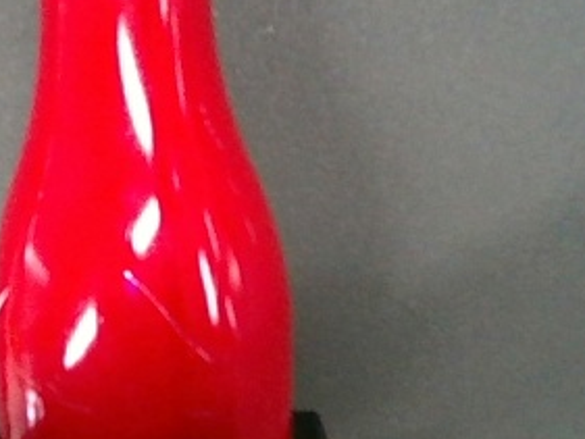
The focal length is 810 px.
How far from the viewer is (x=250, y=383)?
12.1 centimetres

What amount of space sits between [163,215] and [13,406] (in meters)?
0.037

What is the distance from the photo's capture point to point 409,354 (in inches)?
6.91

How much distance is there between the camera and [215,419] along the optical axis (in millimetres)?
118

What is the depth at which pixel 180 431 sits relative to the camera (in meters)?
0.116

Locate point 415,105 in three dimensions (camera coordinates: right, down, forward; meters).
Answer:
(0.025, -0.023, 0.166)

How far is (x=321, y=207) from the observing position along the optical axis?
169mm

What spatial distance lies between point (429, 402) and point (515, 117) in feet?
0.205

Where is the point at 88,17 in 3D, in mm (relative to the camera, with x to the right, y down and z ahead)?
(-29, -29, 111)

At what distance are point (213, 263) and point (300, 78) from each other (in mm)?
61

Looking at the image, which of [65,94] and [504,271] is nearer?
[65,94]

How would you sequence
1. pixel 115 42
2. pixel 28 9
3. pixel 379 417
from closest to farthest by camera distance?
pixel 115 42, pixel 28 9, pixel 379 417

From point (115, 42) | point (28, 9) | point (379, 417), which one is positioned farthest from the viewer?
point (379, 417)

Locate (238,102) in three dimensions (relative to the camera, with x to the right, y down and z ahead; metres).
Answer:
(-0.011, -0.024, 0.164)

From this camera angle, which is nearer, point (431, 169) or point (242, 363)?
point (242, 363)

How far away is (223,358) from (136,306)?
0.049ft

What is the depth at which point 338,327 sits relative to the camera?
173 millimetres

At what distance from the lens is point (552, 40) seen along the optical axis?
0.166 m

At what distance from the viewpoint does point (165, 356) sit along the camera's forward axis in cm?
11.3

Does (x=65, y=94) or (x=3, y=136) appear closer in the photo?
(x=65, y=94)

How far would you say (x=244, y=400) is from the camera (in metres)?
0.121

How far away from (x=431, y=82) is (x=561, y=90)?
0.026m
